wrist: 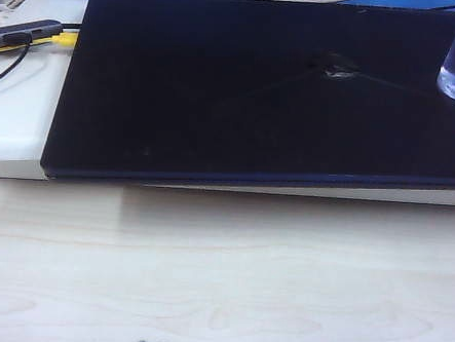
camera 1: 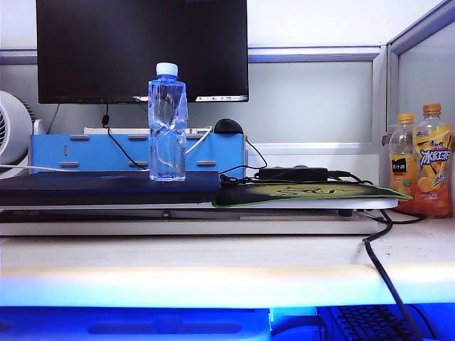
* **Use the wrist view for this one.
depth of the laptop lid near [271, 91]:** 29.2 centimeters
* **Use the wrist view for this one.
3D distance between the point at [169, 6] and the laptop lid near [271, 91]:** 14.8 centimeters
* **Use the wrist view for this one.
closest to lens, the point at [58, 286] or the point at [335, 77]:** The point at [58, 286]
